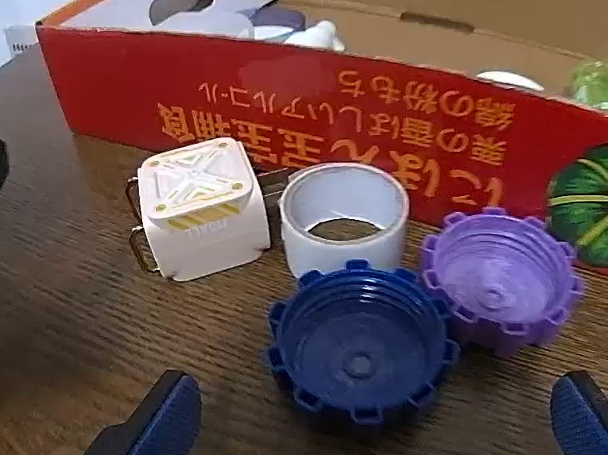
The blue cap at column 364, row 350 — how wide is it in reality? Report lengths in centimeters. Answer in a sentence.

The physical width of the blue cap at column 364, row 350 comes out to 5.1 centimeters.

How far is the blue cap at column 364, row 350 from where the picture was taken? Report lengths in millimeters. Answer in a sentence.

The blue cap at column 364, row 350 lies at roughly 146 millimeters from the camera.

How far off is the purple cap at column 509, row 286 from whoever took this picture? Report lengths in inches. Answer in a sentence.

The depth of the purple cap at column 509, row 286 is 6.1 inches.

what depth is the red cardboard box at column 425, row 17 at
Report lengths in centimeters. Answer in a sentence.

From where the picture was taken, the red cardboard box at column 425, row 17 is about 35.0 centimeters away.

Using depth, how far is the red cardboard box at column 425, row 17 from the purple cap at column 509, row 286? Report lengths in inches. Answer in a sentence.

The straight-line distance between the red cardboard box at column 425, row 17 and the purple cap at column 509, row 286 is 10.7 inches.

